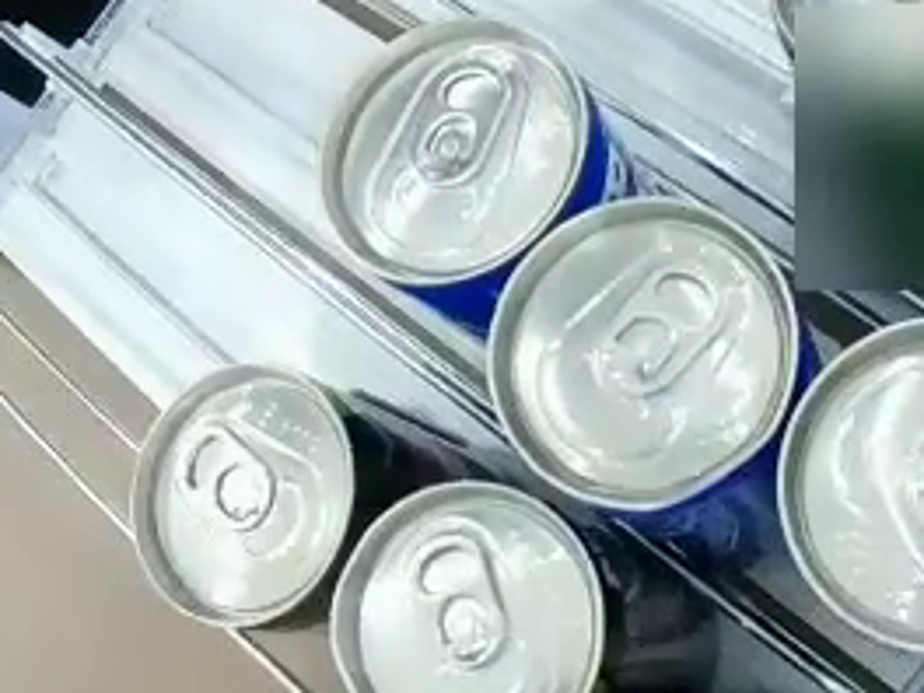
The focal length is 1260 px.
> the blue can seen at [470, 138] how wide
0.050 metres
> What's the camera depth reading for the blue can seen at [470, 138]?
I'd say 0.214 metres.
